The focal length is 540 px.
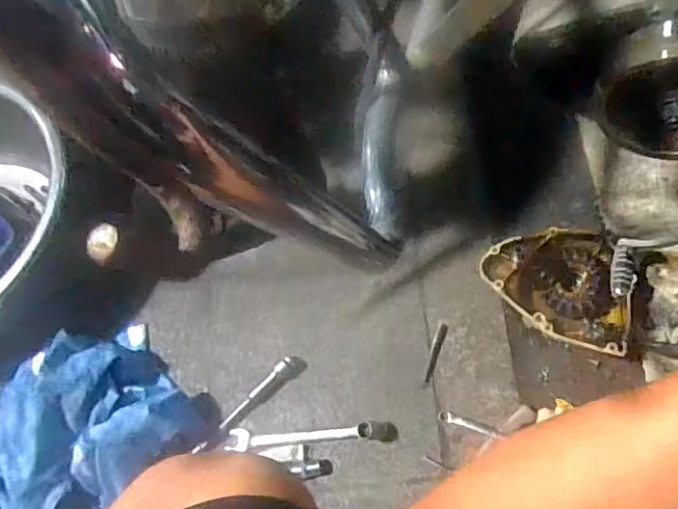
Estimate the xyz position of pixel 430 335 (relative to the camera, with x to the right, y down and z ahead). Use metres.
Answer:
(0.125, 0.108, 0.711)

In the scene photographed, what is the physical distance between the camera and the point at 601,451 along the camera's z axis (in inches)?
10.15

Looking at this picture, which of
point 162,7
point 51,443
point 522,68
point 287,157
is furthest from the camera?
point 522,68

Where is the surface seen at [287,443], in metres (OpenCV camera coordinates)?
(-0.059, 0.230, 0.671)

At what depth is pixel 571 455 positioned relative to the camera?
263mm

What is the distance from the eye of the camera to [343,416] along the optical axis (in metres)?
0.69

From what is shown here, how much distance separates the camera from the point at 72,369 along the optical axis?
0.68 m

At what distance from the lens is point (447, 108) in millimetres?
795

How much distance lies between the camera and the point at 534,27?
37.9 cm

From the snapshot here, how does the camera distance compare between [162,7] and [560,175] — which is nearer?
[162,7]

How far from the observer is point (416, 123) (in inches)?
32.39

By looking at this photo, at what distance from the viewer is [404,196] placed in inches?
31.23

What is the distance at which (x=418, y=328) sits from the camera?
720 mm

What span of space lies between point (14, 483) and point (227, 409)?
0.23 m

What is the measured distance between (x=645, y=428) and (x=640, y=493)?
3.1 centimetres

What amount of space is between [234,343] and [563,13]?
0.56 m

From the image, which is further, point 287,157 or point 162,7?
point 287,157

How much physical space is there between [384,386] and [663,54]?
496 mm

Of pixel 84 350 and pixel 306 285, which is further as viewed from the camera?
pixel 306 285

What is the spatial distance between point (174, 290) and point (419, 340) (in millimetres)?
345

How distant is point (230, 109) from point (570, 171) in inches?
19.45

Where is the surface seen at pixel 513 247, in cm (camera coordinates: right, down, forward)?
(23.3, -0.9, 69.3)

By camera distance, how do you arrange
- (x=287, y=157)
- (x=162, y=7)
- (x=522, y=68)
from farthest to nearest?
(x=522, y=68)
(x=287, y=157)
(x=162, y=7)
